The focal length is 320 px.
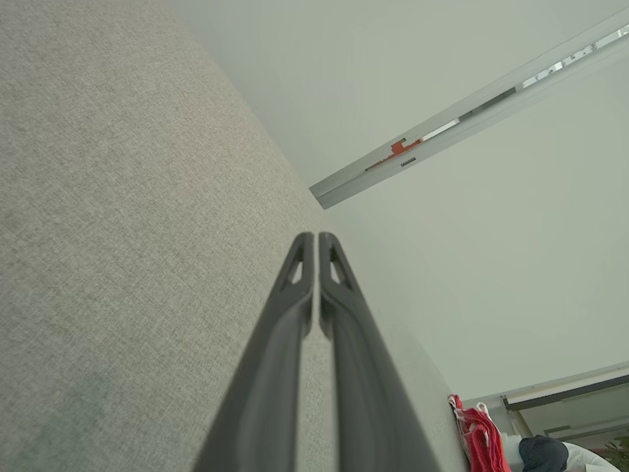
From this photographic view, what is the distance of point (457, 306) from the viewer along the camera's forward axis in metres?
0.95

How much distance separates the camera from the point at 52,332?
5.43 inches

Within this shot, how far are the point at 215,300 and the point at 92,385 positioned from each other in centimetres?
8.7

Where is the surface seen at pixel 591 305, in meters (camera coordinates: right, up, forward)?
(0.778, -0.194, 0.892)

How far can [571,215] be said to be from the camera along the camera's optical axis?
75.5cm

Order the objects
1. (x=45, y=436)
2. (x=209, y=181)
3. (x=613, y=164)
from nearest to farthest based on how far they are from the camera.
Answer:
(x=45, y=436) → (x=209, y=181) → (x=613, y=164)

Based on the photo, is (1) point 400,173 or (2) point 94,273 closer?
(2) point 94,273

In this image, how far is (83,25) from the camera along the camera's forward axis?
22.4cm

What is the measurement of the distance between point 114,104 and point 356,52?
1.780 feet

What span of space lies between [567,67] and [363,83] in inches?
15.17

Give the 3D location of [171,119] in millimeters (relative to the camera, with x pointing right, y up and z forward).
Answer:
(-119, 98, 259)

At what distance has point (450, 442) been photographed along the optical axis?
1.657ft

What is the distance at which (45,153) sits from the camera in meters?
0.16

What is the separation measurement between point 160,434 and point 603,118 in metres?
0.88

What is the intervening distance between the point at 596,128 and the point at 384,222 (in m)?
0.48

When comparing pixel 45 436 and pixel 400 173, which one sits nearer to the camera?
pixel 45 436

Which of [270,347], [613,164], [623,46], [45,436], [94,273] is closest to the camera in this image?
[270,347]

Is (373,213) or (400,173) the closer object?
(400,173)

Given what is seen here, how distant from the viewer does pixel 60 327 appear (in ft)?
0.46

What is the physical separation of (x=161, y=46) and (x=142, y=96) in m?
0.09

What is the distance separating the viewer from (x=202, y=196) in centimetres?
24.9

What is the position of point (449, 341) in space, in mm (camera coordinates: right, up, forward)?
(435, -335, 1037)

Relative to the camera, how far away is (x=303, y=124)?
2.346 ft
